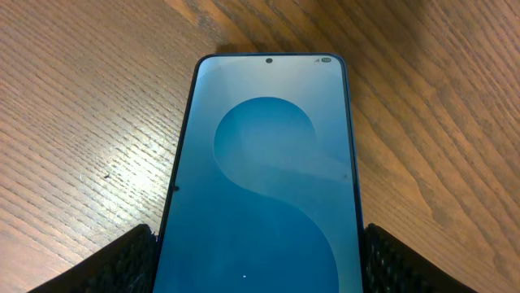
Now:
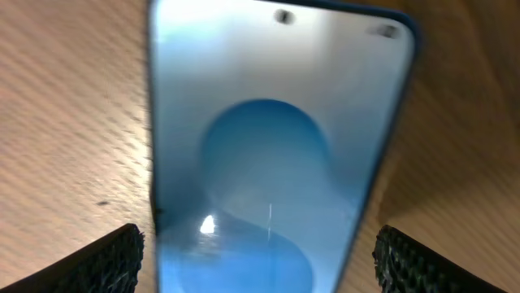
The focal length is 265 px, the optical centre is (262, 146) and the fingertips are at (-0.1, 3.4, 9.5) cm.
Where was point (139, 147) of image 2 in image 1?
[139, 138]
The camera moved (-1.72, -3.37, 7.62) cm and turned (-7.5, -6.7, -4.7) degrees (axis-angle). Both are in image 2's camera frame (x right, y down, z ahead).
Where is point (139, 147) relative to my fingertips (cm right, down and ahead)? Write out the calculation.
Match in image 1: (139, 138)
Lens distortion: small
Corrected for the turn = (139, 138) rotated by (7.5, 6.7, 4.7) degrees = (176, 96)
Disparity in y = 96 − 147 = -51 px
Pixels from centre = 96 − 146 = -50 px
Depth = (focal length × move down − pixels from centre × move ahead) ÷ disparity = (265 × (-3.37) − (-50) × 7.62) ÷ (-51) = (-893.05 − (-381)) ÷ (-51) = -512.05 ÷ (-51) = 10.0 cm
Right of the camera = (x − centre x) × depth ÷ focal length = (139 − 262) × 10.0 ÷ 265 = -4.6 cm
Down from the camera = (y − centre y) × depth ÷ focal length = (147 − 146) × 10.0 ÷ 265 = 0.0 cm
From the fingertips = (right, down, depth) − fingertips = (-4.6, 0.0, 10.0) − (-0.1, 3.4, 9.5) = (-4.5, -3.4, 0.5) cm
Between the fingers? no
